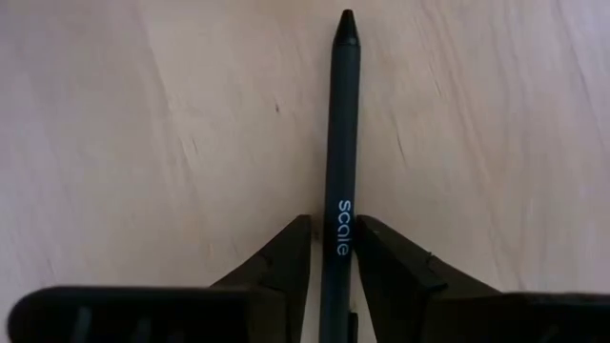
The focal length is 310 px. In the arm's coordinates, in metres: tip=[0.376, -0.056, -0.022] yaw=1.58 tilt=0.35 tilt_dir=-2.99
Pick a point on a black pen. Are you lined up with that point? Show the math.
Black pen: pixel (339, 218)
Spot straight below the gripper: (336, 228)
Gap right in the image ≈ 0.001 m
Gap up in the image ≈ 0.006 m
Image right, in the arm's axes = (cos(yaw), sin(yaw)) = (cos(1.58), sin(1.58)) = (-0.009, 1.000)
Image up, in the arm's axes = (-sin(yaw), cos(yaw)) = (-1.000, -0.009)
Move = gap right * image right + gap up * image up = 0.001 * (-0.009, 1.000) + 0.006 * (-1.000, -0.009) = (-0.006, 0.001) m
Target = tip + move = (0.376, -0.056) + (-0.006, 0.001) = (0.370, -0.055) m
Distance to move = sqrt((-0.006)^2 + 0.001^2) = 0.006 m
Lined up (within 0.02 m)? 0.006 < 0.02, so yes
